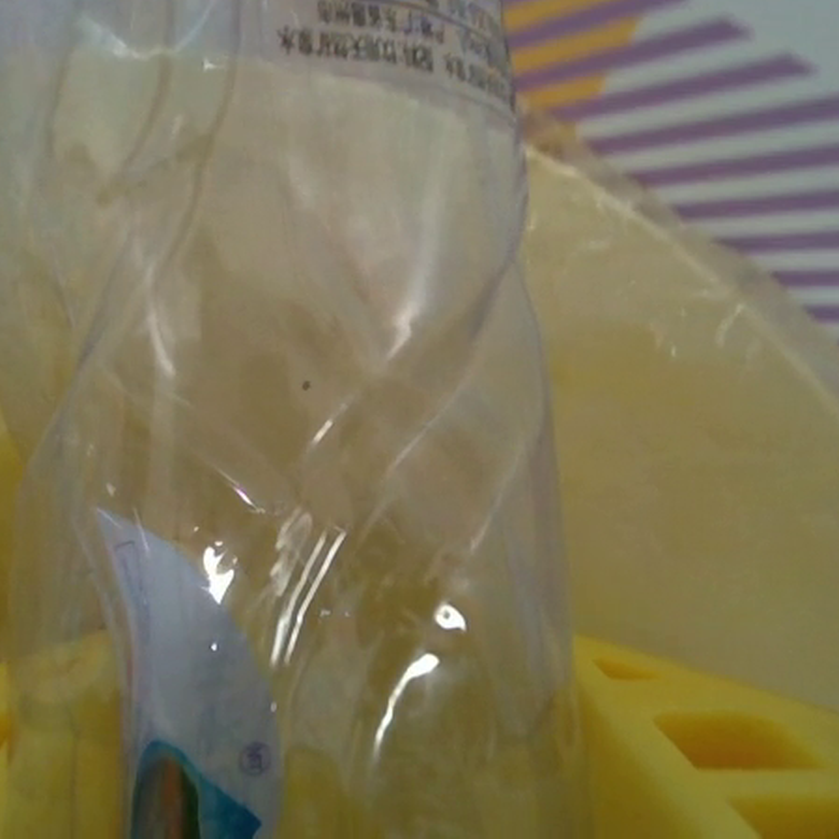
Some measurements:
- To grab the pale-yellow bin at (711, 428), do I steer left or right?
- right
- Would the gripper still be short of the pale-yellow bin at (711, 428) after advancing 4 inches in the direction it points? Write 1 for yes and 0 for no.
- 0
